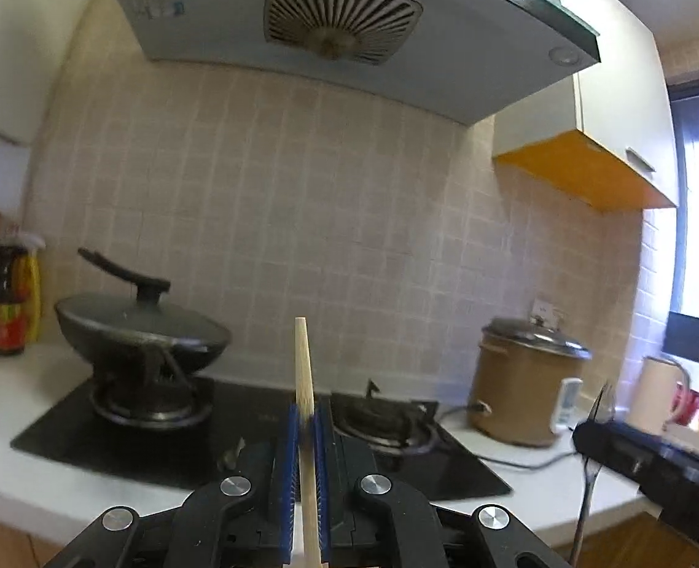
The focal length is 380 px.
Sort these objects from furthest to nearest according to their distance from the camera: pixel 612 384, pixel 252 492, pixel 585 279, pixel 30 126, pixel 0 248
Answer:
1. pixel 585 279
2. pixel 612 384
3. pixel 30 126
4. pixel 0 248
5. pixel 252 492

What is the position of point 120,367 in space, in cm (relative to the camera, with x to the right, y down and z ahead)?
(-32.5, 11.5, 45.8)

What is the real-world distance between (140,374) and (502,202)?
39.82 inches

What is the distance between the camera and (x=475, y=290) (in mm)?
1028

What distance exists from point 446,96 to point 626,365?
3.257 feet

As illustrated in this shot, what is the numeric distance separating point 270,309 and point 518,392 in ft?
1.939

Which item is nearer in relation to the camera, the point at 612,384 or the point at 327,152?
the point at 327,152

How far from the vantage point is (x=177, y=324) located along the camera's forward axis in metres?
0.517

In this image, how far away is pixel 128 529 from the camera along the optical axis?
0.053 meters

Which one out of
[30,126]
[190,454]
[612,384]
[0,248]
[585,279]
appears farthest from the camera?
[585,279]

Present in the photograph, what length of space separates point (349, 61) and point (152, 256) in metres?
0.668

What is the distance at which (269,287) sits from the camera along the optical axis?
2.892ft

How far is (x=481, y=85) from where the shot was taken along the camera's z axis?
0.763 m

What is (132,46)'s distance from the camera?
2.440ft

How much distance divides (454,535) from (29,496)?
431 millimetres

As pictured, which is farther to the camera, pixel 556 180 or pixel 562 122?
pixel 556 180

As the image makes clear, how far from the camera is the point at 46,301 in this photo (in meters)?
0.732

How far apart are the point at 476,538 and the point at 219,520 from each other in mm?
53

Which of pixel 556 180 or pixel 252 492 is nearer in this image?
pixel 252 492

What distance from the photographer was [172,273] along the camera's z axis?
82.0 centimetres

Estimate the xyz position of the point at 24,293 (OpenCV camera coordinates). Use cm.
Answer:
(-73.2, 0.1, 62.8)

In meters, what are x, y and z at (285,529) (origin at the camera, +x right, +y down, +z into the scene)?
(-0.012, 0.051, 0.067)

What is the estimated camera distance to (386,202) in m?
0.945
